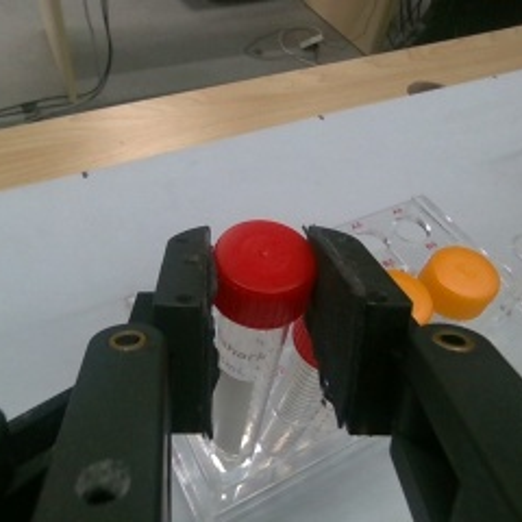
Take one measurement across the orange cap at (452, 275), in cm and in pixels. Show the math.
True span: about 2.0 cm
Edges: (433, 256), (484, 306)
Span in the image = sqrt((484 - 433)^2 + (306 - 256)^2) = 71 px
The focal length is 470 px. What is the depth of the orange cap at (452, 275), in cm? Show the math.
Distance from the camera = focal length * true span / span in the image = 470 * 2.0 / 71 = 13.2 cm
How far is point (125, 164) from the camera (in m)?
0.346
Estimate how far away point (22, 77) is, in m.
1.694
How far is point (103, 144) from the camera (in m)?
0.392
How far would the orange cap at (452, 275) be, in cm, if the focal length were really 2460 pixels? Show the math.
Distance from the camera = focal length * true span / span in the image = 2460 * 2.0 / 71 = 69.3 cm
